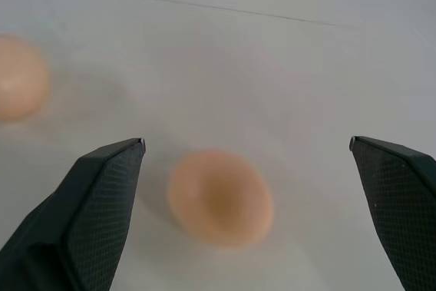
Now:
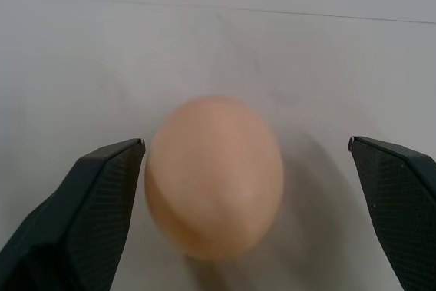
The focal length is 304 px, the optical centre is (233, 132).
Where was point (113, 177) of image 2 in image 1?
on the gripper
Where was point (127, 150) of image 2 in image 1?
on the gripper
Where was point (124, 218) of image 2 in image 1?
on the gripper
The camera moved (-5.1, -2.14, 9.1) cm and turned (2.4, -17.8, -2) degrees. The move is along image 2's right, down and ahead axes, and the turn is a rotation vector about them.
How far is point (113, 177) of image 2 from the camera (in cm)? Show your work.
In image 1: it moves with the camera, so can't triangulate
Depth ≈ 7.3 cm
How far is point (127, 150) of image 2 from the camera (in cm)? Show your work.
In image 1: it moves with the camera, so can't triangulate
Depth ≈ 8.0 cm
